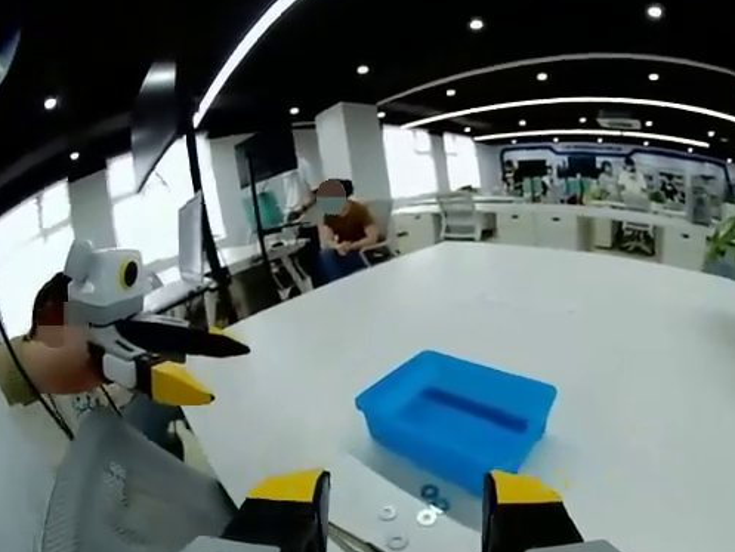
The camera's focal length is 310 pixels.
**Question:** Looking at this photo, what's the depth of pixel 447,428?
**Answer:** approx. 11.3 in

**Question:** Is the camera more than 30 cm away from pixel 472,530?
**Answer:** nope

